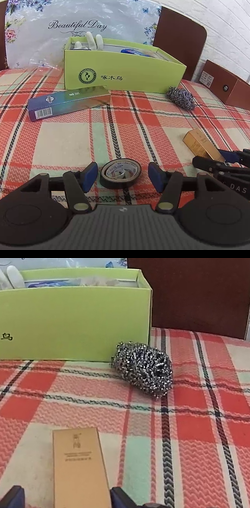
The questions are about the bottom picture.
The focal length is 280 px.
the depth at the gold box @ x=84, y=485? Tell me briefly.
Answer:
Estimated at 131 millimetres.
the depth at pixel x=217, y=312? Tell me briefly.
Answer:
Estimated at 445 millimetres.
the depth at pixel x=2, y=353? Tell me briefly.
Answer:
Estimated at 317 millimetres.
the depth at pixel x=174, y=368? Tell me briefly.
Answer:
Estimated at 325 millimetres.
